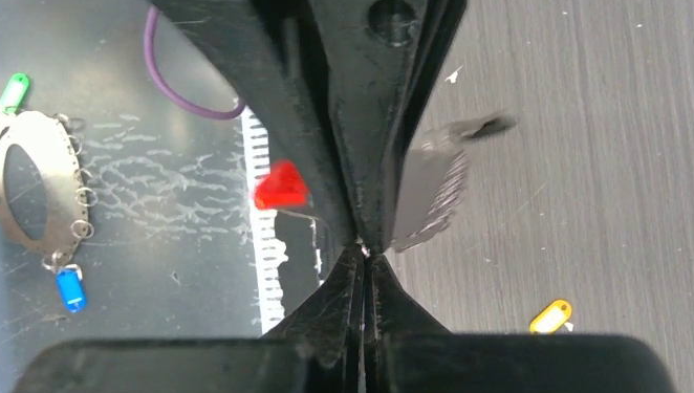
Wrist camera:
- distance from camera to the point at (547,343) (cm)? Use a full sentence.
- The depth of the point at (547,343) is 3.3 cm.
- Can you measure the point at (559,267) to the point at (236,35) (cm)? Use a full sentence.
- Taking depth into account, the point at (559,267) and the point at (236,35) are 44.6 cm apart.
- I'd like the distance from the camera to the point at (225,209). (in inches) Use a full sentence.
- The range from the camera to the point at (225,209) is 19.8 in.
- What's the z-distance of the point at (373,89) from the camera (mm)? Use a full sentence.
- The camera sees the point at (373,89) at a depth of 86 mm.
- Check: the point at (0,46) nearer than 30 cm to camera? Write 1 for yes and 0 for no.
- 0
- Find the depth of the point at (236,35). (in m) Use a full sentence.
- The point at (236,35) lies at roughly 0.078 m from the camera.
